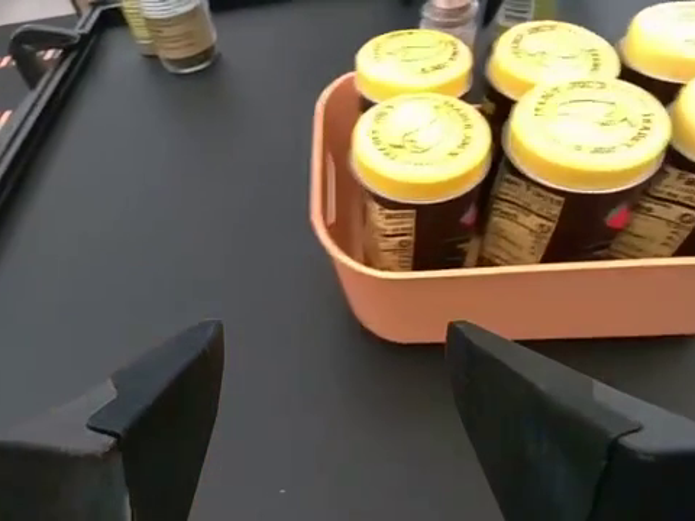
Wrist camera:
The small jar at [688, 38] lies to the gripper's right.
From where the picture was taken, the yellow lid at [414, 60] is about twenty centimetres away.
The displacement from the fingertips to the yellow-lidded spice jar at [422, 135] in the end-effector frame is four centimetres right, four centimetres up and eight centimetres forward.
In the wrist view, the vertical jog that puts the tool tip in line with the small jar at [688, 38] is eight centimetres up.
The side-to-side move that centers the gripper on the yellow lid at [414, 60] is four centimetres right.
